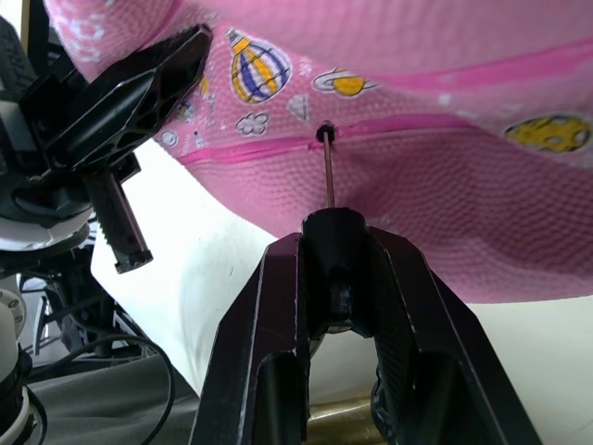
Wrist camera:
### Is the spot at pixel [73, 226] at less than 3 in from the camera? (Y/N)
N

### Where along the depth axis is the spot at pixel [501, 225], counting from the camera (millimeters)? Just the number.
97

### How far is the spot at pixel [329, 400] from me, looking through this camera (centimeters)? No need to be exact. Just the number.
23

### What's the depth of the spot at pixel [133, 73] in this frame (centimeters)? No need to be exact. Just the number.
11

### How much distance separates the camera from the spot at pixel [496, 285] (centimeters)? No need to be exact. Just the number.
10

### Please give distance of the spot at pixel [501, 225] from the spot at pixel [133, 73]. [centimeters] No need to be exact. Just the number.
12

